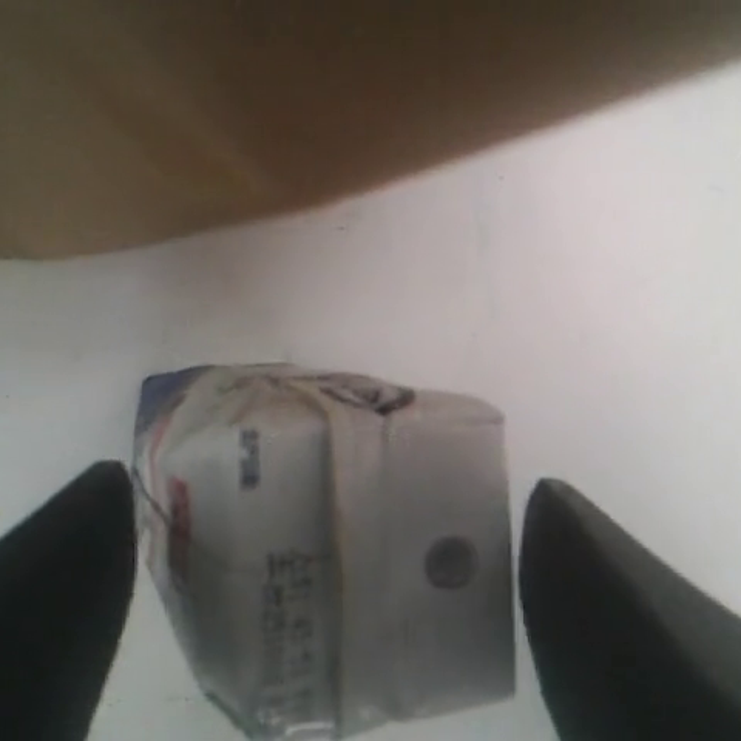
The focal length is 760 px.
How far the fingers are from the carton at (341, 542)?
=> I'd put it at 2.6 cm.
